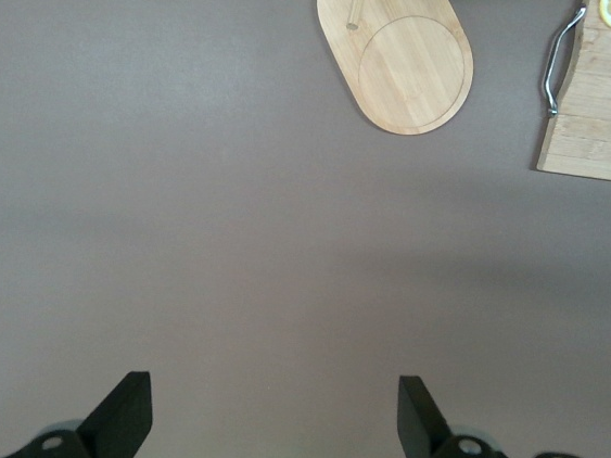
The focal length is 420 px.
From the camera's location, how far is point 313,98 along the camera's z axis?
506 millimetres

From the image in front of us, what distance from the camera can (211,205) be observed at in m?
0.54

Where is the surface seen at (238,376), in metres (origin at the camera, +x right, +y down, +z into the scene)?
(-0.097, 0.213, 0.601)

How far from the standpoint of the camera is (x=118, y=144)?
1.737ft

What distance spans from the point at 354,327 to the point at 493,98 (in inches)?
13.19

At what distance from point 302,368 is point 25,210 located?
0.43 meters

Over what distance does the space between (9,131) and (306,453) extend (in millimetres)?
607

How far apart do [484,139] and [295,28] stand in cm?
25.8

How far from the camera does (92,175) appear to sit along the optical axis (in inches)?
21.29

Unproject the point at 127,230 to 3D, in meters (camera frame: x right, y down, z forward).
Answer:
(-0.237, 0.002, 0.556)

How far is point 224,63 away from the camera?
50.2 cm

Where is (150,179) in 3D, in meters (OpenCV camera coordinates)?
(-0.199, -0.063, 0.538)

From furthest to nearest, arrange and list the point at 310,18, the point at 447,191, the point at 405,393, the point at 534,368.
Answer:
the point at 534,368 → the point at 447,191 → the point at 310,18 → the point at 405,393

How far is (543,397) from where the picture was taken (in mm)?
585

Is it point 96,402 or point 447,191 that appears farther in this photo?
point 96,402

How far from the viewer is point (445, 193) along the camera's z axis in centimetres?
52.5

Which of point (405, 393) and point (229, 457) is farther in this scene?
point (229, 457)

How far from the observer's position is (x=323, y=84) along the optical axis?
0.50 m

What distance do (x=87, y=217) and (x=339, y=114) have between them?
13.98 inches

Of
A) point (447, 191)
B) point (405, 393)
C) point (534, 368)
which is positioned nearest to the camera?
point (405, 393)

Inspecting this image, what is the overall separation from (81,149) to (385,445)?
23.33 inches

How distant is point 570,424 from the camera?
0.59 m

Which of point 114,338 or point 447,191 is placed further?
point 114,338
